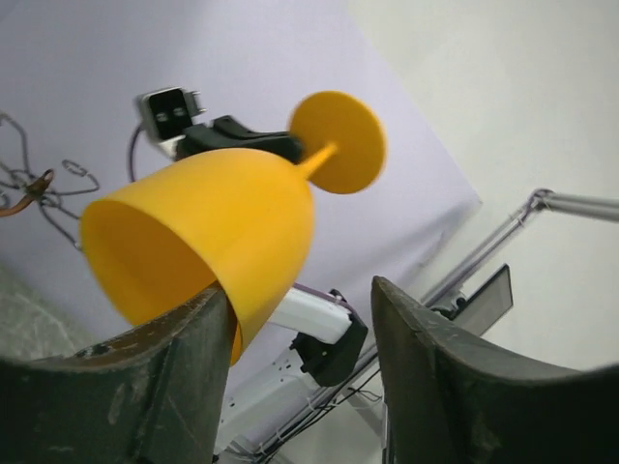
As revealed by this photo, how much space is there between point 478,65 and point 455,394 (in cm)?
102.8

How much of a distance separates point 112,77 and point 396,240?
713mm

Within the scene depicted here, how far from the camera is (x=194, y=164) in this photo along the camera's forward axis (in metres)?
0.18

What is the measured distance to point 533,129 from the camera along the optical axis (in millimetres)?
976

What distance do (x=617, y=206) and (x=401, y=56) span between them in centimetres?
53.3

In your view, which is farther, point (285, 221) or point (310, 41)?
point (310, 41)

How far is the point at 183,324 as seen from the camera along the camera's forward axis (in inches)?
3.89

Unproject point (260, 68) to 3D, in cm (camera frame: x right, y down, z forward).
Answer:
(-10.0, -34.8, 78.8)

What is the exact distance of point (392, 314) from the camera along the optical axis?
11.7cm

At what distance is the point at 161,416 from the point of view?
8.0 cm

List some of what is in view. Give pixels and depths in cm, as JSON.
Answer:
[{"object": "bowl", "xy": [207, 232], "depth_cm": 14.5}]

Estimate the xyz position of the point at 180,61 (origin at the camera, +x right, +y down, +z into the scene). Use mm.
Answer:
(-258, -348, 756)

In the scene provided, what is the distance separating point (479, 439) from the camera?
0.205 feet

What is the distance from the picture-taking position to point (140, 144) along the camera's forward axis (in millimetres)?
770

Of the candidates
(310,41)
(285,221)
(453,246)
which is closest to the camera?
(285,221)

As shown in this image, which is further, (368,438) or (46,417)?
(368,438)

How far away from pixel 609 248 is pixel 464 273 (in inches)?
22.50

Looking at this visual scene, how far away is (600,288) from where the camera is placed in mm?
1116
